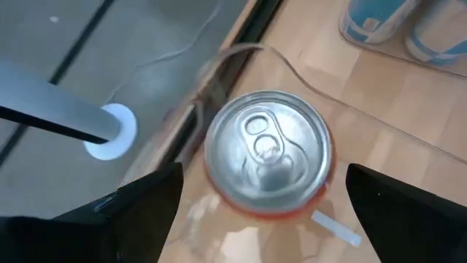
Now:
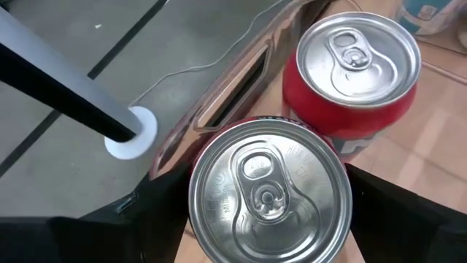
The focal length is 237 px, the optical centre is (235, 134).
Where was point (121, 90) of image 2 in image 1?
[93, 88]
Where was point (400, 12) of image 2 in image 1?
[347, 20]
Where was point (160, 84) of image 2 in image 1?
[132, 77]
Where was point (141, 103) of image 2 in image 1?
[115, 100]
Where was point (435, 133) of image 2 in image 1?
[385, 149]
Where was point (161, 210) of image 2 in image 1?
on the gripper
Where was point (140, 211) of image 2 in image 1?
on the gripper
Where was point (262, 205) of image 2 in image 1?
moved
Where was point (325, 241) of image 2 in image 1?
moved
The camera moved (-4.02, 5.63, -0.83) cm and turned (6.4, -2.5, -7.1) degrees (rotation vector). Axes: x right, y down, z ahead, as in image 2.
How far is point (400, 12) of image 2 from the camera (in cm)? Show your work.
Same point in image 1: (347, 20)
Lens distortion: small
Corrected for the turn = (347, 20) rotated by (-6.4, 2.5, 7.1) degrees = (366, 64)
Shift in y = 64 − 12 = 52 px
Pixels from centre = 64 − 134 = -70 px
Depth = (focal length × move down − pixels from centre × move ahead) / shift = (237 × 5.63 − (-70) × (-0.83)) / 52 = (1334.31 − 58.1) / 52 = 1276.21 / 52 = 24.5 cm
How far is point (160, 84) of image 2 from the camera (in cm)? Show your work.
Same point in image 1: (132, 77)
Lens distortion: small
Corrected for the turn = (132, 77) rotated by (-6.4, 2.5, 7.1) degrees = (152, 94)
Shift in y = 94 − 84 = 10 px
Pixels from centre = 94 − 134 = -40 px
Depth = (focal length × move down − pixels from centre × move ahead) / shift = (237 × 5.63 − (-40) × (-0.83)) / 10 = (1334.31 − 33.2) / 10 = 1301.11 / 10 = 130.1 cm
